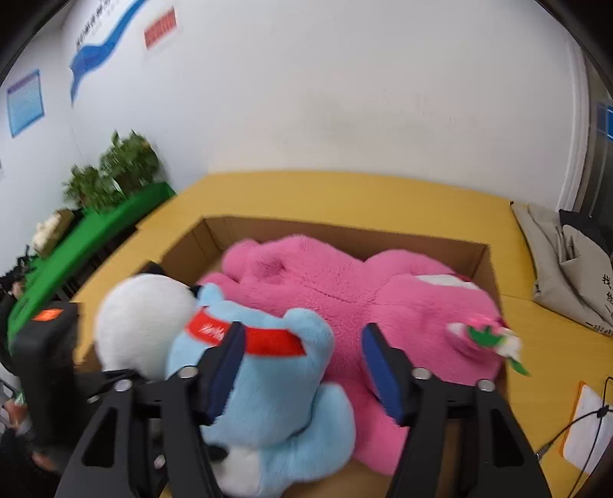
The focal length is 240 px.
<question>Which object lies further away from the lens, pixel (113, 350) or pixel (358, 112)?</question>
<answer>pixel (358, 112)</answer>
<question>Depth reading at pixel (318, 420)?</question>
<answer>12.0 centimetres</answer>
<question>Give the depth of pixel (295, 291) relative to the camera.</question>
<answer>20.5 centimetres</answer>
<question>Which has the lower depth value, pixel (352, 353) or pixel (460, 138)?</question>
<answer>pixel (352, 353)</answer>
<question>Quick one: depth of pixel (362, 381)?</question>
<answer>15.9 centimetres</answer>
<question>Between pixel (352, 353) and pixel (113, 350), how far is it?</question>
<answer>22.4 centimetres</answer>
